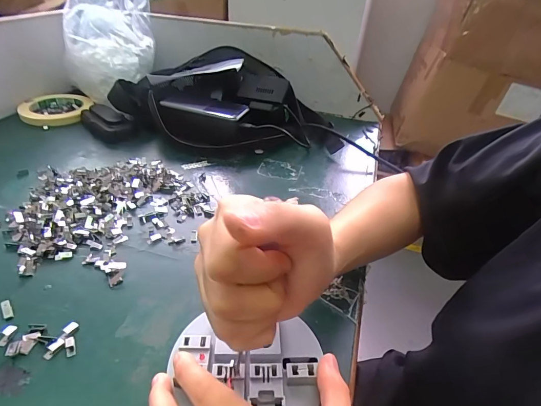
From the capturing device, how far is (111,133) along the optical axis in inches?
19.63

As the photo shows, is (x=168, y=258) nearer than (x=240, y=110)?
Yes

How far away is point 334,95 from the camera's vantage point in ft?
2.009

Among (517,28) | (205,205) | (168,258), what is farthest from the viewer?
(517,28)

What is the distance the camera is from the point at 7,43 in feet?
1.703

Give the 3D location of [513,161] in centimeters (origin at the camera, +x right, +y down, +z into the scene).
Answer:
(18.5, -3.2, 25.9)

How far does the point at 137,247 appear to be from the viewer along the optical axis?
332 mm

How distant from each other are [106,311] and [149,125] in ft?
1.112

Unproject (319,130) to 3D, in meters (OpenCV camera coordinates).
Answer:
(0.075, -0.112, 0.521)

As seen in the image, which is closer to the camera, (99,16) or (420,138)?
(99,16)

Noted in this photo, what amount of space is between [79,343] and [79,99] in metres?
0.494

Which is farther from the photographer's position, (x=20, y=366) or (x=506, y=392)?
(x=20, y=366)

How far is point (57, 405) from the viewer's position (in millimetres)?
215

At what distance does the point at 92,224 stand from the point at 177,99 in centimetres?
24.0

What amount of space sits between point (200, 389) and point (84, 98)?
0.579 metres

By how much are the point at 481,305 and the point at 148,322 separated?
0.252 meters

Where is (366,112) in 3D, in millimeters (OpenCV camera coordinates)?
(172, -162, 610)

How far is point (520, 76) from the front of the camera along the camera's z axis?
3.880 ft

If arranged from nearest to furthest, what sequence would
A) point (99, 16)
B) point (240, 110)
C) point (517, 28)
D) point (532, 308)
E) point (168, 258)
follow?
point (532, 308), point (168, 258), point (240, 110), point (99, 16), point (517, 28)

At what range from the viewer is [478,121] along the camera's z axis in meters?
1.252

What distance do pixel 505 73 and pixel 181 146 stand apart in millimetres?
1244

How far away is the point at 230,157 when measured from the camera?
0.481 meters

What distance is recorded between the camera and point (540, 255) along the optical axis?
8.73 inches
